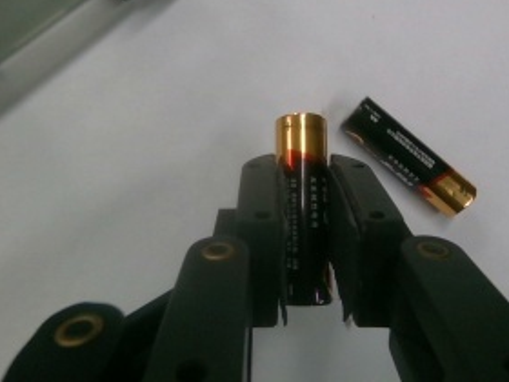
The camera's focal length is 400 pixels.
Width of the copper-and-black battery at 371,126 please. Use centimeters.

Best guess: 1.4 centimeters.

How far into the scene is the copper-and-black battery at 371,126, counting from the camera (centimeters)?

Somewhere near 13.0 centimeters.

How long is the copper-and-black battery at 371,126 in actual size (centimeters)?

It's 4.9 centimeters long.

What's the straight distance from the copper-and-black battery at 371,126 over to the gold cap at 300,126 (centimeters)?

Somewhere around 3.6 centimeters.

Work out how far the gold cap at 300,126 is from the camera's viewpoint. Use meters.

It's 0.105 meters away.

